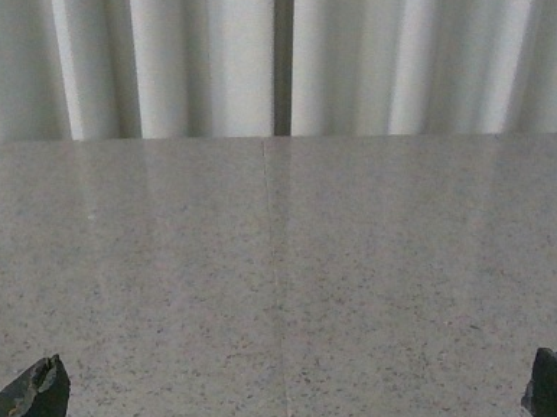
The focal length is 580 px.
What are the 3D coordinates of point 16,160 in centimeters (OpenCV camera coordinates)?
(-27.4, -5.0, 58.4)

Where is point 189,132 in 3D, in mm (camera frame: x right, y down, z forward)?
(-108, -92, 695)

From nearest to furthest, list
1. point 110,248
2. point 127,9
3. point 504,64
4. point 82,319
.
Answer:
point 82,319, point 110,248, point 127,9, point 504,64

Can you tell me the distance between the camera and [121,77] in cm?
67.0

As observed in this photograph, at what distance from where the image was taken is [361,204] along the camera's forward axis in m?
0.51

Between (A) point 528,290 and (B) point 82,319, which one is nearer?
(B) point 82,319

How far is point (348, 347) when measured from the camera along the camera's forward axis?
1.121 ft

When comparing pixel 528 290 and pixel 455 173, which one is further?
pixel 455 173

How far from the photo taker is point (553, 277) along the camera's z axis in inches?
16.34

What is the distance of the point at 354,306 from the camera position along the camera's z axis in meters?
0.38

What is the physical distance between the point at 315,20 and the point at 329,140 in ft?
0.42

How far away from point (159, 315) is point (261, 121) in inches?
13.93

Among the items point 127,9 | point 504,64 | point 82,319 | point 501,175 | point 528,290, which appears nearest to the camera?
point 82,319

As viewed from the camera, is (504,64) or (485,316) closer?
(485,316)

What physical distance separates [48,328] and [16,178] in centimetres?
25.4

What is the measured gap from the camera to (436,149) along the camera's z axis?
0.64 metres

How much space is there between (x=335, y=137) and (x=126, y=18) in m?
0.27

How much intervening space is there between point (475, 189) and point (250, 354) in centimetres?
30.7

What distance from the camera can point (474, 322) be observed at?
0.37 metres

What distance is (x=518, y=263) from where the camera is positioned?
0.43 meters

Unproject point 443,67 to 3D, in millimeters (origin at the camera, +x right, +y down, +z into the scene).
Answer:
(188, -161, 681)

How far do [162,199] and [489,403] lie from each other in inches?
12.62

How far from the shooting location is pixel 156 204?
50.5 cm
